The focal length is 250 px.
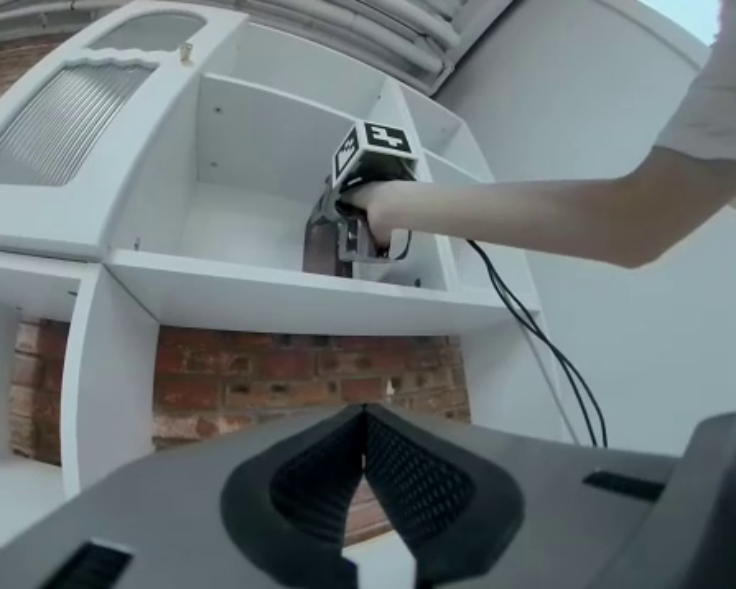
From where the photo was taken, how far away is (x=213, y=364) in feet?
1.371

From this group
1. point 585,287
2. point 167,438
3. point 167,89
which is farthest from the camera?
point 585,287

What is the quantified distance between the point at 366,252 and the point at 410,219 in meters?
0.067

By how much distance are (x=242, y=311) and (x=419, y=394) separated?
1.659 feet

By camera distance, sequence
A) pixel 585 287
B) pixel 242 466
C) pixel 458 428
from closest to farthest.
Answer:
1. pixel 242 466
2. pixel 458 428
3. pixel 585 287

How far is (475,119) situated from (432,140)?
1.842 ft

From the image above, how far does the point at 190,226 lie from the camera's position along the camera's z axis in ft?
1.328

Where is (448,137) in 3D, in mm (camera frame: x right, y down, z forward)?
(276, -526, 726)

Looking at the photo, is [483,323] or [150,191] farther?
[483,323]

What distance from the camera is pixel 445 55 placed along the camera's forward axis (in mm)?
984

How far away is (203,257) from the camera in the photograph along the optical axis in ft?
1.332

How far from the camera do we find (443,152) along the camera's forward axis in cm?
75.1

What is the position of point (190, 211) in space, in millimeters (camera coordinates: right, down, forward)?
(-353, -162, 411)

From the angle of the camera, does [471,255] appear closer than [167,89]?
No

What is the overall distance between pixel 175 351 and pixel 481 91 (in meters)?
1.599

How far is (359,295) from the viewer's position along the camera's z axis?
278 millimetres

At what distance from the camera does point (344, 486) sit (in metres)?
0.094

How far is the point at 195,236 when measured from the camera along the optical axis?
0.407 m

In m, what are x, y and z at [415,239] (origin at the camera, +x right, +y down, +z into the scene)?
(0.081, -0.093, 0.409)

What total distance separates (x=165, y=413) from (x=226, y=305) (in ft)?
0.950

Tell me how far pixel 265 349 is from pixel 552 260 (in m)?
0.929

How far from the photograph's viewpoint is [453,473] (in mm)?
61

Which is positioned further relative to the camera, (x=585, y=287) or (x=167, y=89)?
(x=585, y=287)
